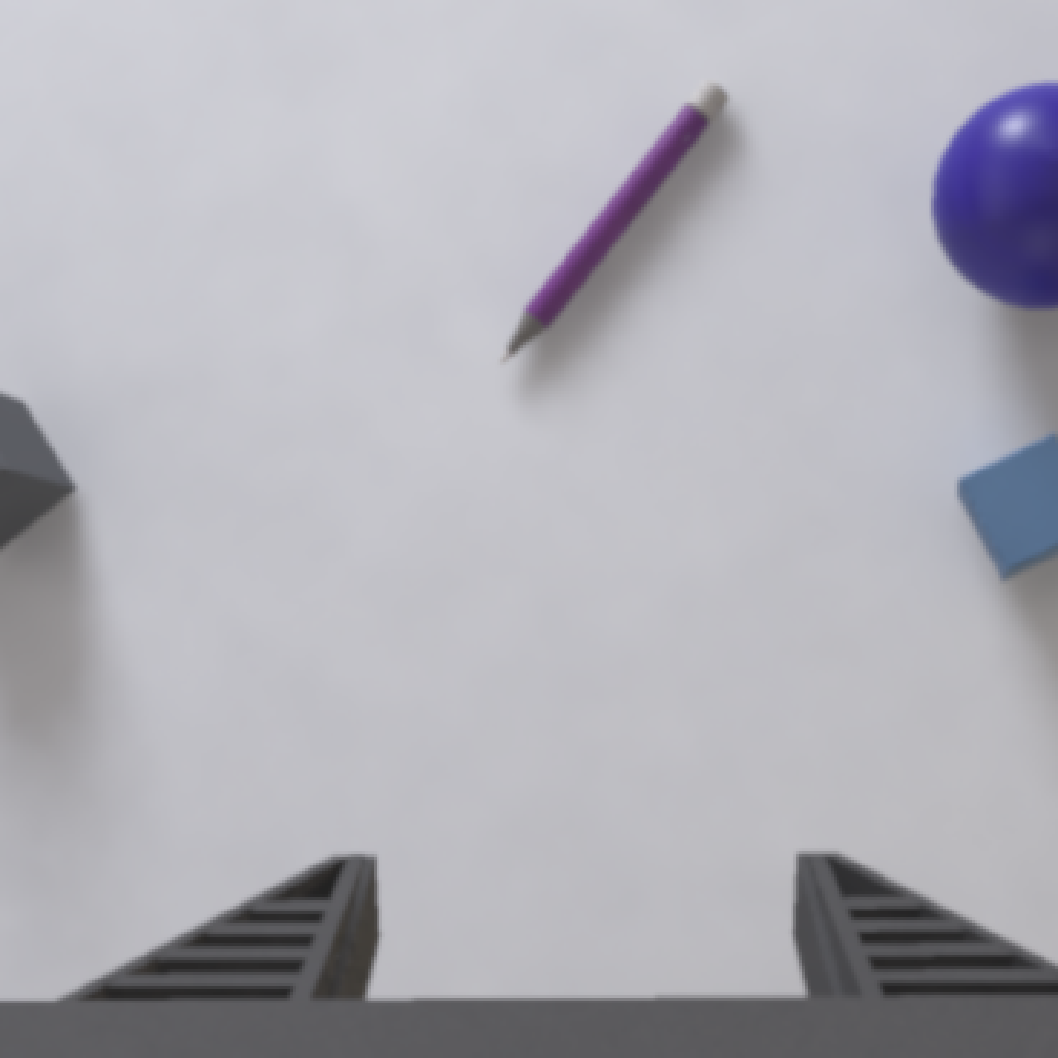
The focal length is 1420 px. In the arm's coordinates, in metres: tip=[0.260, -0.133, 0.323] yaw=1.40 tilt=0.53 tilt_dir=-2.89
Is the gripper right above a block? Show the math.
Block: pixel (1030, 507)
Going straight down, the gripper lands at: (802, 789)
Error right in the picture ≈ 0.061 m
Error up in the picture ≈ 0.070 m
Picture right, in the arm's axes = (cos(yaw), sin(yaw)) = (cos(1.40), sin(1.40)) = (0.170, 0.985)
Picture up, in the arm's axes = (-sin(yaw), cos(yaw)) = (-0.985, 0.170)
Move = error right × picture right + error up × picture up = 0.061 × (0.170, 0.985) + 0.070 × (-0.985, 0.170) = (-0.059, 0.072) m
New position = tip + move = (0.260, -0.133) + (-0.059, 0.072) = (0.201, -0.061) m
Distance to move = √((-0.059)² + 0.072²) = 0.093 m
Lined up (within 0.02 m)? 0.093 ≥ 0.02, so no
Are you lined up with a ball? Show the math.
Ball: pixel (1047, 194)
Going straight down, the gripper lands at: (802, 789)
Error right in the picture ≈ 0.067 m
Error up in the picture ≈ 0.141 m
Picture right, in the arm's axes = (cos(yaw), sin(yaw)) = (cos(1.40), sin(1.40)) = (0.170, 0.985)
Picture up, in the arm's axes = (-sin(yaw), cos(yaw)) = (-0.985, 0.170)
Move = error right × picture right + error up × picture up = 0.067 × (0.170, 0.985) + 0.141 × (-0.985, 0.170) = (-0.127, 0.090) m
New position = tip + move = (0.260, -0.133) + (-0.127, 0.090) = (0.133, -0.043) m
Distance to move = √((-0.127)² + 0.090²) = 0.156 m
Lined up (within 0.02 m)? 0.156 ≥ 0.02, so no
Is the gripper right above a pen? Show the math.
Pen: pixel (619, 214)
Going straight down, the gripper lands at: (802, 789)
Error right in the picture ≈ -0.047 m
Error up in the picture ≈ 0.163 m
Picture right, in the arm's axes = (cos(yaw), sin(yaw)) = (cos(1.40), sin(1.40)) = (0.170, 0.985)
Picture up, in the arm's axes = (-sin(yaw), cos(yaw)) = (-0.985, 0.170)
Move = error right × picture right + error up × picture up = -0.047 × (0.170, 0.985) + 0.163 × (-0.985, 0.170) = (-0.169, -0.019) m
New position = tip + move = (0.260, -0.133) + (-0.169, -0.019) = (0.091, -0.152) m
Distance to move = √((-0.169)² + (-0.019)²) = 0.170 m
Lined up (within 0.02 m)? 0.170 ≥ 0.02, so no
